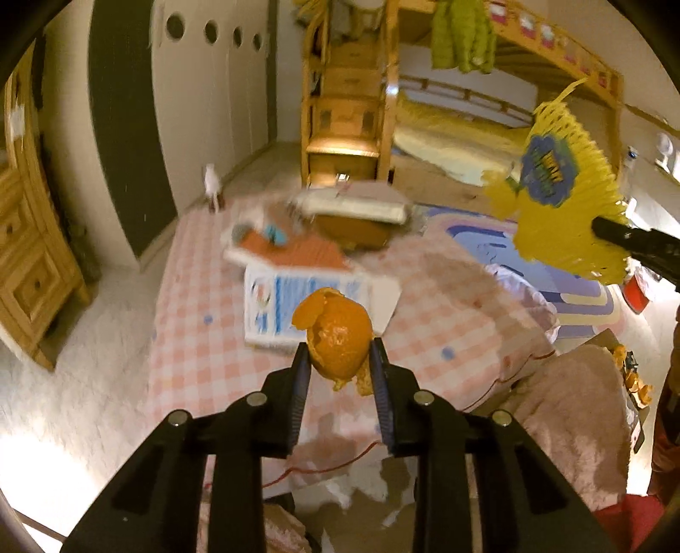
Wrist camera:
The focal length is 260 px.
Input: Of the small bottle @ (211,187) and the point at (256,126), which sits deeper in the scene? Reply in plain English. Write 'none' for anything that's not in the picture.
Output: As for the small bottle @ (211,187) and the point at (256,126), the farther away is the point at (256,126).
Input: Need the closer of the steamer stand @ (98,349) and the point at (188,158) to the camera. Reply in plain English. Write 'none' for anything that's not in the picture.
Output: none
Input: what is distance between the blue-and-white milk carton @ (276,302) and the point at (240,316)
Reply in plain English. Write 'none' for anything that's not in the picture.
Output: The blue-and-white milk carton @ (276,302) and the point at (240,316) are 76 mm apart.
